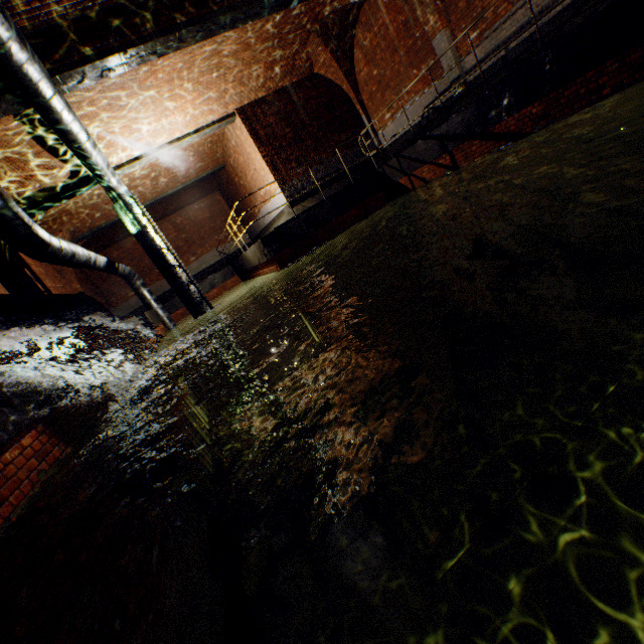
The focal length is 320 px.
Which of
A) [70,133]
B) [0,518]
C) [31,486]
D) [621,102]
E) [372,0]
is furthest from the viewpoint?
[372,0]

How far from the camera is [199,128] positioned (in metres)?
11.6

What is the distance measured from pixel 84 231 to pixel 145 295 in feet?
12.4

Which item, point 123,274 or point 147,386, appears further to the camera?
point 123,274

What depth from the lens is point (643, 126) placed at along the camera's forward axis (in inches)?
217

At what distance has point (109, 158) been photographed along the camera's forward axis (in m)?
10.3

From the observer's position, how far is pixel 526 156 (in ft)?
23.9

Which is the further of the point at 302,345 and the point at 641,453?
the point at 302,345

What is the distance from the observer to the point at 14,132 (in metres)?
7.40

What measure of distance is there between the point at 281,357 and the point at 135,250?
12226 mm

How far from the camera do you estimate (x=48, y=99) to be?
6.16 m

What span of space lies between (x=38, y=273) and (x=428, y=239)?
14.9 meters

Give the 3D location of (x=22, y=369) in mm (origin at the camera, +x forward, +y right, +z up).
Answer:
(3686, -3426, -547)

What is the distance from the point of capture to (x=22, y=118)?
23.0ft

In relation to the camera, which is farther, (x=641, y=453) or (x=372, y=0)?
(x=372, y=0)

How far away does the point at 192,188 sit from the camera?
18.8 metres

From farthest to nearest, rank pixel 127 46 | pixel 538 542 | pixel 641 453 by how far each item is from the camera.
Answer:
pixel 127 46 → pixel 641 453 → pixel 538 542

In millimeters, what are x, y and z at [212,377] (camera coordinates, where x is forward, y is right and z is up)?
(16797, -5695, -2913)

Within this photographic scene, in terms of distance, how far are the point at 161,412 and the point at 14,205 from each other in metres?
4.81

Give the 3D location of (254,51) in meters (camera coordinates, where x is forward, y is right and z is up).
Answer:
(9.81, -2.07, 8.23)

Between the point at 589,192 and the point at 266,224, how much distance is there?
13.5 meters

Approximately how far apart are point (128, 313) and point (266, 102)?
1463 centimetres

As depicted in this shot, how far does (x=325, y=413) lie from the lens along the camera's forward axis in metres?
9.19
